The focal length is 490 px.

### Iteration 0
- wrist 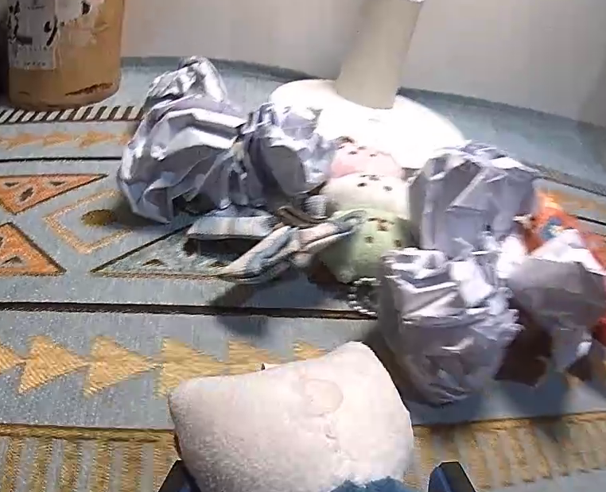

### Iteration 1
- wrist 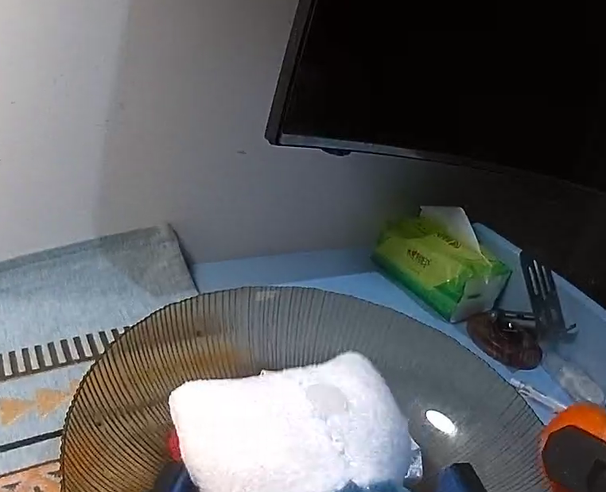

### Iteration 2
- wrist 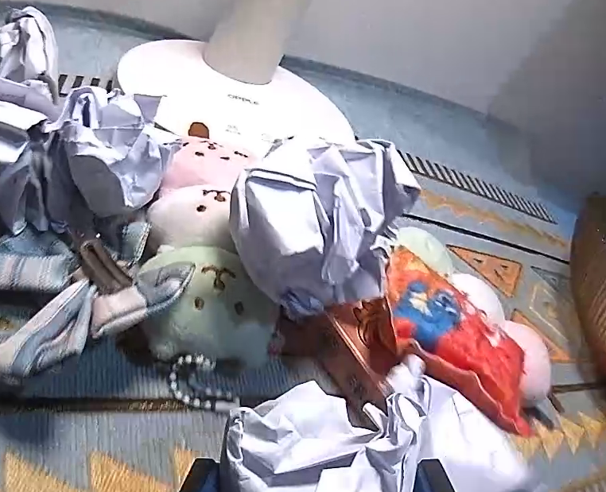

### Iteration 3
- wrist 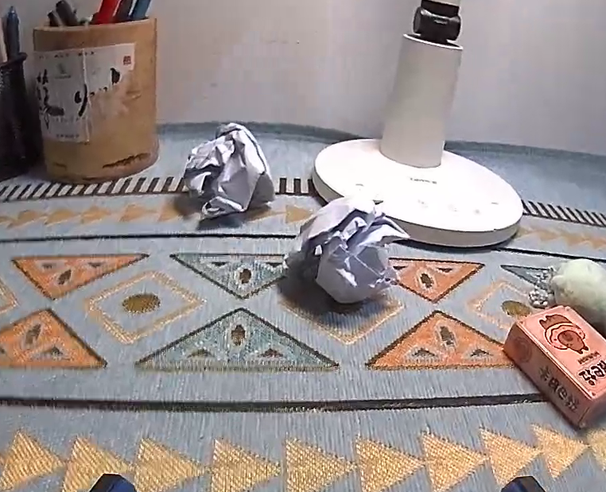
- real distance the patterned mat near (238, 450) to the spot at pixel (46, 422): 8.0 centimetres
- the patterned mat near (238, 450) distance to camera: 16.5 centimetres
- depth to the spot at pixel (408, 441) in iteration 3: 17.4 centimetres
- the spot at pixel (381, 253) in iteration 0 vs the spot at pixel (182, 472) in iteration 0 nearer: The spot at pixel (182, 472) in iteration 0
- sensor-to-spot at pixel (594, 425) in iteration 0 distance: 19.2 centimetres
